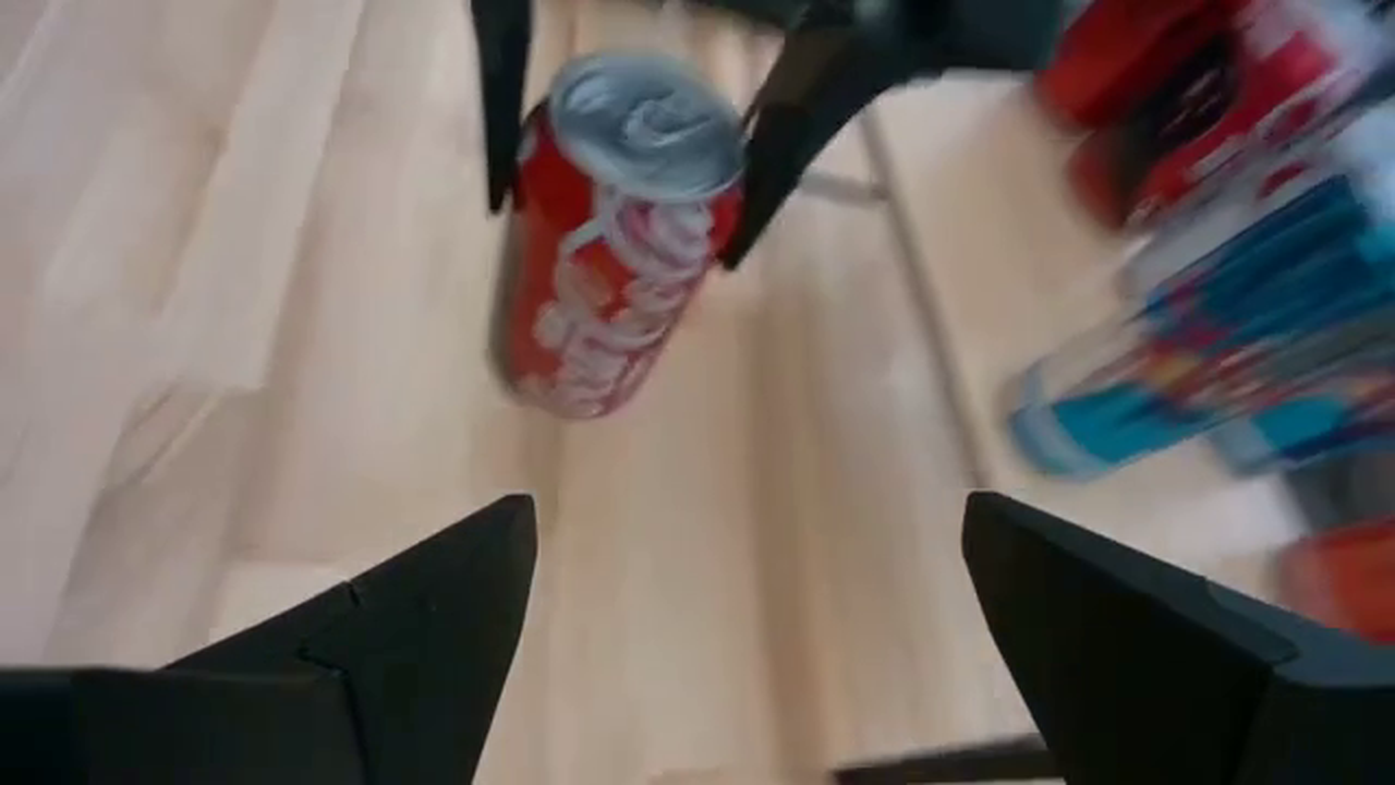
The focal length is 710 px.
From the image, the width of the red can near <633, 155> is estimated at 5.5cm.
